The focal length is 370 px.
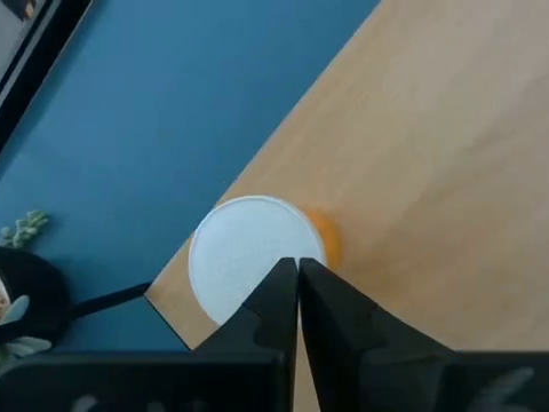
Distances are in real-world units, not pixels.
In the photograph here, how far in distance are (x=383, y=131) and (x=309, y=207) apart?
5.0 cm

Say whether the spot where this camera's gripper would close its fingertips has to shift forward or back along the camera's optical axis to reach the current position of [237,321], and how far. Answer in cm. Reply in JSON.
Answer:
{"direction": "back", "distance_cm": 4.4}

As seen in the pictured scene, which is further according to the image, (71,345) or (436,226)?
(71,345)

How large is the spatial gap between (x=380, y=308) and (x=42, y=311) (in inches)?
9.91

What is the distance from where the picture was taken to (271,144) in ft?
0.617

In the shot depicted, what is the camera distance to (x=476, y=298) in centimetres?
16.2

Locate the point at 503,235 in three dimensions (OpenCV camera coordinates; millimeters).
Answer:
(98, 12, 159)

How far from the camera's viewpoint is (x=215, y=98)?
0.272m

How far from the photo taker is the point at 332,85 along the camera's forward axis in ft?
0.593

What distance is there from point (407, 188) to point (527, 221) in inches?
1.96

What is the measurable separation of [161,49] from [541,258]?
0.280 metres

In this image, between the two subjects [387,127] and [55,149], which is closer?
[387,127]

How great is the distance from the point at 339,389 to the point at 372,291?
110 mm

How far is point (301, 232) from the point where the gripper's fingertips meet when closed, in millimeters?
15

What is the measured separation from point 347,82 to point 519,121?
0.076m

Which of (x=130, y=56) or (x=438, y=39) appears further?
(x=130, y=56)

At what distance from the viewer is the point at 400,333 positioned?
0.206 feet

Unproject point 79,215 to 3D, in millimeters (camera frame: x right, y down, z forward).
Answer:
(-158, 8, 294)

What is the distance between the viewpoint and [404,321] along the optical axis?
0.560 feet

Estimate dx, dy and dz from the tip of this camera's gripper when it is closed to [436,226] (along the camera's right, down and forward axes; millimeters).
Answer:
(65, -11, 58)

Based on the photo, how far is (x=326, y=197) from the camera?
0.180 meters

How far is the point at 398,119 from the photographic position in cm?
17.2

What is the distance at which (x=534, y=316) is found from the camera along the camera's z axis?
0.155 meters

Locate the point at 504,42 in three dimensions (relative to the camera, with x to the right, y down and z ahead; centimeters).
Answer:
(9.9, -7.0, 16.1)

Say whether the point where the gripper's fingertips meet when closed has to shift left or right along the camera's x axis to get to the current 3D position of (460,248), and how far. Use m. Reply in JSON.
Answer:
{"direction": "right", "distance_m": 0.074}
